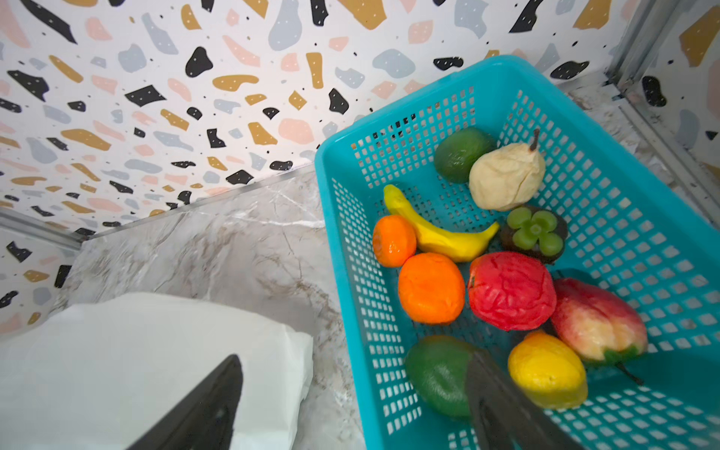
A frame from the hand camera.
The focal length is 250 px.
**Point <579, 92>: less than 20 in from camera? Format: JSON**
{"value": true}

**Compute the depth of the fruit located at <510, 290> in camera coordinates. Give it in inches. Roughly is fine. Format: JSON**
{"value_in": 9}

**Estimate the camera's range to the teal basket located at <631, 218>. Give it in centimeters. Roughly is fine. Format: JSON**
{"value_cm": 20}

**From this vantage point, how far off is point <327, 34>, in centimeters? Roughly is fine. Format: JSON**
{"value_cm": 33}

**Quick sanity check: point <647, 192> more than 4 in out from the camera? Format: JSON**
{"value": true}

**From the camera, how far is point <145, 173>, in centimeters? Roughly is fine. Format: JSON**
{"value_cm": 51}

